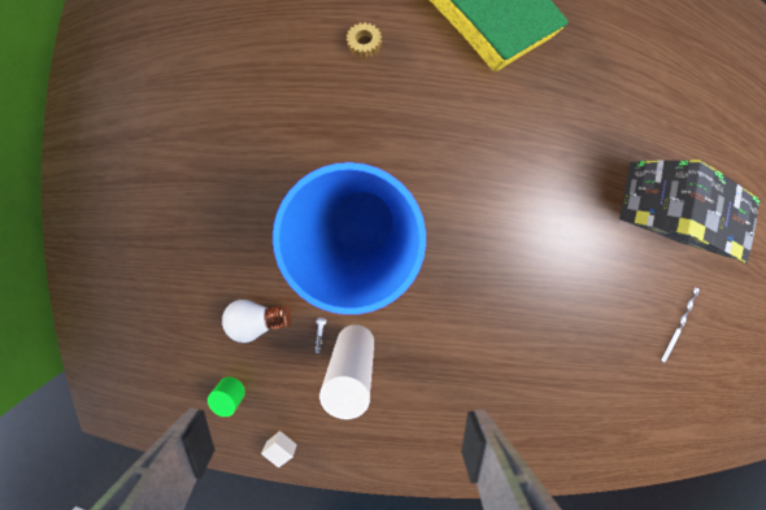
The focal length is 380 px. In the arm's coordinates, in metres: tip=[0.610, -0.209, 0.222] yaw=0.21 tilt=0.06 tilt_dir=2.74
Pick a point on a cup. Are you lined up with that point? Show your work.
Cup: pixel (349, 238)
Spot straight below the gripper: (367, 277)
Offset right in the picture ≈ -0.012 m
Offset up in the picture ≈ 0.030 m
Picture right, in the arm's axes = (cos(yaw), sin(yaw)) = (cos(0.21), sin(0.21)) = (0.978, 0.208)
Picture up, in the arm's axes = (-sin(yaw), cos(yaw)) = (-0.208, 0.978)
Move = offset right * picture right + offset up * picture up = -0.012 * (0.978, 0.208) + 0.030 * (-0.208, 0.978) = (-0.018, 0.027) m
New position = tip + move = (0.610, -0.209) + (-0.018, 0.027) = (0.592, -0.182) m
Distance to move = sqrt((-0.018)^2 + 0.027^2) = 0.032 m
Lined up (within 0.02 m)? 0.032 >= 0.02, so no
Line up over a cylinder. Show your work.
Cylinder: pixel (349, 374)
Spot straight below the gripper: (367, 277)
Offset right in the picture ≈ -0.006 m
Offset up in the picture ≈ -0.039 m
Picture right, in the arm's axes = (cos(yaw), sin(yaw)) = (cos(0.21), sin(0.21)) = (0.978, 0.208)
Picture up, in the arm's axes = (-sin(yaw), cos(yaw)) = (-0.208, 0.978)
Move = offset right * picture right + offset up * picture up = -0.006 * (0.978, 0.208) + (-0.039) * (-0.208, 0.978) = (0.002, -0.039) m
New position = tip + move = (0.610, -0.209) + (0.002, -0.039) = (0.612, -0.248) m
Distance to move = sqrt(0.002^2 + (-0.039)^2) = 0.039 m
Lined up to begin with (within 0.02 m)? 0.039 >= 0.02, so no
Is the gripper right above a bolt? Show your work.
Bolt: pixel (320, 332)
Spot straight below the gripper: (367, 277)
Offset right in the picture ≈ -0.038 m
Offset up in the picture ≈ -0.043 m
Picture right, in the arm's axes = (cos(yaw), sin(yaw)) = (cos(0.21), sin(0.21)) = (0.978, 0.208)
Picture up, in the arm's axes = (-sin(yaw), cos(yaw)) = (-0.208, 0.978)
Move = offset right * picture right + offset up * picture up = -0.038 * (0.978, 0.208) + (-0.043) * (-0.208, 0.978) = (-0.028, -0.050) m
New position = tip + move = (0.610, -0.209) + (-0.028, -0.050) = (0.582, -0.259) m
Distance to move = sqrt((-0.028)^2 + (-0.050)^2) = 0.057 m
Lined up (within 0.02 m)? 0.057 >= 0.02, so no
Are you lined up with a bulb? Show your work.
Bulb: pixel (253, 319)
Spot straight below the gripper: (367, 277)
Offset right in the picture ≈ -0.083 m
Offset up in the picture ≈ -0.025 m
Picture right, in the arm's axes = (cos(yaw), sin(yaw)) = (cos(0.21), sin(0.21)) = (0.978, 0.208)
Picture up, in the arm's axes = (-sin(yaw), cos(yaw)) = (-0.208, 0.978)
Move = offset right * picture right + offset up * picture up = -0.083 * (0.978, 0.208) + (-0.025) * (-0.208, 0.978) = (-0.076, -0.042) m
New position = tip + move = (0.610, -0.209) + (-0.076, -0.042) = (0.534, -0.251) m
Distance to move = sqrt((-0.076)^2 + (-0.042)^2) = 0.087 m
Lined up (within 0.02 m)? 0.087 >= 0.02, so no
